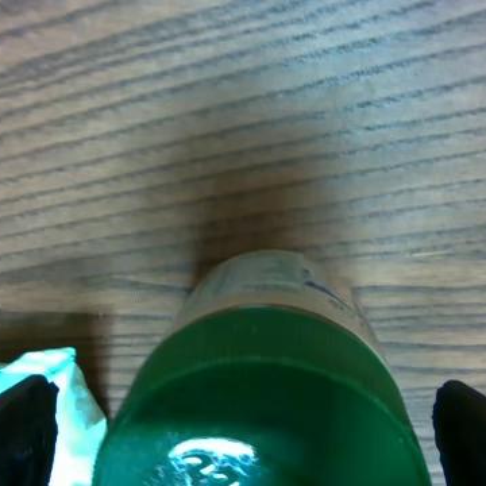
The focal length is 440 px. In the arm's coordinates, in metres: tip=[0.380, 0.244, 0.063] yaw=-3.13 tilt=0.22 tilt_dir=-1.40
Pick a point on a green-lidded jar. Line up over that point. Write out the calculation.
Green-lidded jar: at (265, 405)
Where the gripper would land: (263, 296)
Offset right in the image ≈ 0.003 m
Offset up in the image ≈ 0.014 m (as if seen from straight overhead; perspective puts the point's pixel below the landing spot)
Image right, in the arm's axes = (cos(yaw), sin(yaw)) = (cos(-3.13), sin(-3.13)) = (-1.000, -0.012)
Image up, in the arm's axes = (-sin(yaw), cos(yaw)) = (0.012, -1.000)
Move = offset right * image right + offset up * image up = 0.003 * (-1.000, -0.012) + 0.014 * (0.012, -1.000) = (-0.003, -0.014) m
New position = tip + move = (0.380, 0.244) + (-0.003, -0.014) = (0.377, 0.230) m
Distance to move = sqrt((-0.003)^2 + (-0.014)^2) = 0.014 m
Lined up before moving (within 0.02 m)? 0.014 < 0.02, so yes
